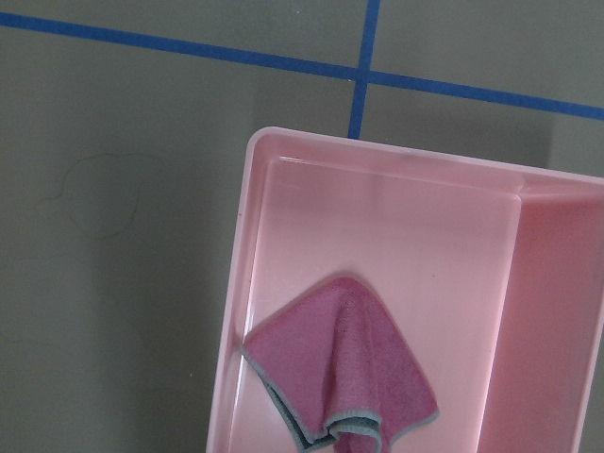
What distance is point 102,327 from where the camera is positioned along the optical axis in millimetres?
367

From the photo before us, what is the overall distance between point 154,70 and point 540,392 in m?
0.390

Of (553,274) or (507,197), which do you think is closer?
(553,274)

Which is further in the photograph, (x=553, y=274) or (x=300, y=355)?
(x=300, y=355)

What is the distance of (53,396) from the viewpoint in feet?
1.212

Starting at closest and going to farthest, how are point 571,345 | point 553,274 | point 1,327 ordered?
point 571,345 < point 553,274 < point 1,327

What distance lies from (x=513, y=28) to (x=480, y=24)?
0.095ft

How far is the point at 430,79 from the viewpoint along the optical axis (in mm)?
365

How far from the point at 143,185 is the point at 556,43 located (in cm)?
36.6

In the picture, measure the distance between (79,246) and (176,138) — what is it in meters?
0.120

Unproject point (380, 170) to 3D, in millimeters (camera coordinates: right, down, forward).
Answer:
(63, -45, 357)

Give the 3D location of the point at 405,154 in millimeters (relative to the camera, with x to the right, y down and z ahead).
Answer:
(63, -44, 268)

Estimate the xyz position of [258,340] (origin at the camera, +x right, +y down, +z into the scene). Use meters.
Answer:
(-0.037, 0.096, 0.363)

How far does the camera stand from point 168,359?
0.372 metres

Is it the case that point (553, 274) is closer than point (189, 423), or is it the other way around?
point (553, 274)

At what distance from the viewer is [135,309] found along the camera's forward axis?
0.367 metres

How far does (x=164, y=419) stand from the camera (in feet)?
1.235

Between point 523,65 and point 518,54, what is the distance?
10 millimetres

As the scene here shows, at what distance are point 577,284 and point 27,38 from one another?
0.454 meters

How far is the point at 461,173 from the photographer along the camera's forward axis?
1.036 ft

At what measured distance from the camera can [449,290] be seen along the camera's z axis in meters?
0.379

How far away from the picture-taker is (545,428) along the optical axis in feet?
1.039

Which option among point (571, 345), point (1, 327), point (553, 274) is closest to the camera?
point (571, 345)
